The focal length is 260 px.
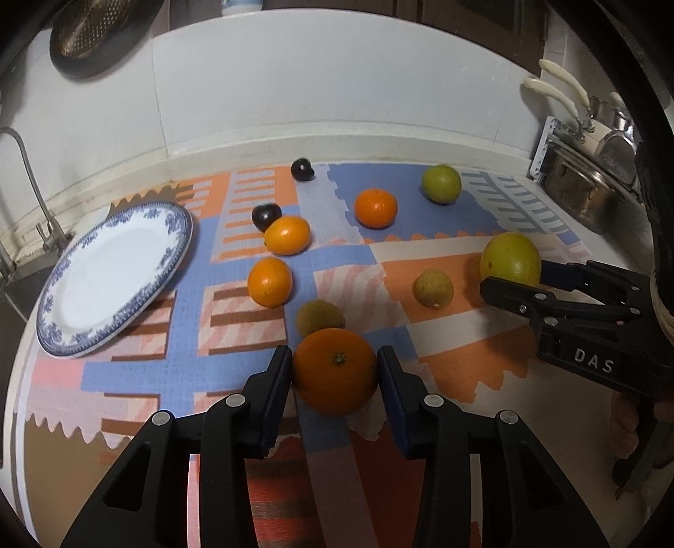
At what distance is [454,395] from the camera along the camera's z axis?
133 mm

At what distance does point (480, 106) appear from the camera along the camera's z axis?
1.057 feet

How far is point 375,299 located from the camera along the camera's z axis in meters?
0.18

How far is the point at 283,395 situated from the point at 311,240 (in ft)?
0.51

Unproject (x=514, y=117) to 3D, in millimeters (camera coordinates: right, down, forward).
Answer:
(358, -335, 336)

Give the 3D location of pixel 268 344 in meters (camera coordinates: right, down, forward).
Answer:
(-0.040, 0.036, 0.154)

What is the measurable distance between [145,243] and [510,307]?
31.8 cm

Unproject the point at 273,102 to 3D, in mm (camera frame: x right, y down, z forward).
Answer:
(-84, -256, 287)

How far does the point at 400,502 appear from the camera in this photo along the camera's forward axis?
0.303ft

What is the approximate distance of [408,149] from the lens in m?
0.36

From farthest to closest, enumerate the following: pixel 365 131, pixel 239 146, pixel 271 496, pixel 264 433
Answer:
pixel 365 131 > pixel 239 146 > pixel 271 496 > pixel 264 433

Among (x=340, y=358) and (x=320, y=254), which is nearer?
(x=340, y=358)

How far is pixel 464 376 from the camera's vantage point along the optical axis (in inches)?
5.53

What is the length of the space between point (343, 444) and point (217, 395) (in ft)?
0.24

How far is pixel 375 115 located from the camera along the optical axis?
12.92 inches

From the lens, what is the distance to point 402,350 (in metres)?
0.15

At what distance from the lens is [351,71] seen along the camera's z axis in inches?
10.62

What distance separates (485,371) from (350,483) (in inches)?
4.25

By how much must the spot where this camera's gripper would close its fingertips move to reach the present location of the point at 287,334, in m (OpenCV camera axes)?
(-0.029, -0.004, 0.029)

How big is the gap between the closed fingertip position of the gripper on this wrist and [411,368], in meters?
0.05

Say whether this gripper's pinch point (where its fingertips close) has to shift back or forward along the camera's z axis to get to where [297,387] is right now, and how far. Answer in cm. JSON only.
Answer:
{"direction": "back", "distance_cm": 2.5}

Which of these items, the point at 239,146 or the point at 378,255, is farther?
the point at 239,146

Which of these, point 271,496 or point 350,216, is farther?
point 350,216

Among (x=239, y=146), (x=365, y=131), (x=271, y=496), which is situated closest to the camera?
(x=271, y=496)

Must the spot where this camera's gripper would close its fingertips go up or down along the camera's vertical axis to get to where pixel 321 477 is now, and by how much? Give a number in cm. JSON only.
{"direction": "down", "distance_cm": 5.9}

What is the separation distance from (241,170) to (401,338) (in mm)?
303

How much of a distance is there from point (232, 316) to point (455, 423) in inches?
5.87
